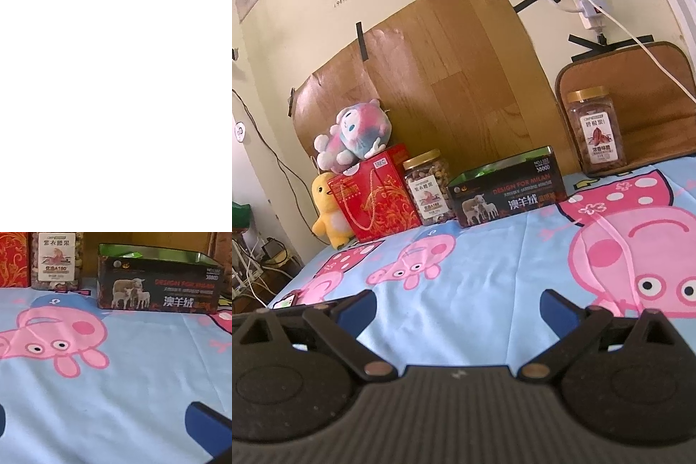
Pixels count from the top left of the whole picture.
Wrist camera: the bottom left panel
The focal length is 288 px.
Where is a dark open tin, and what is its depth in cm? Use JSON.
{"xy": [160, 279], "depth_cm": 42.3}
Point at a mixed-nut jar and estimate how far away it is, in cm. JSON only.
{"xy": [58, 246], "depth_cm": 46.4}
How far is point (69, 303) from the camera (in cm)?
44.8
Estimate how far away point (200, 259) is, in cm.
51.5
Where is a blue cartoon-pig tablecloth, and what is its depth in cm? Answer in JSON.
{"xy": [131, 366], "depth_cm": 31.8}
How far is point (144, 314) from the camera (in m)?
0.435
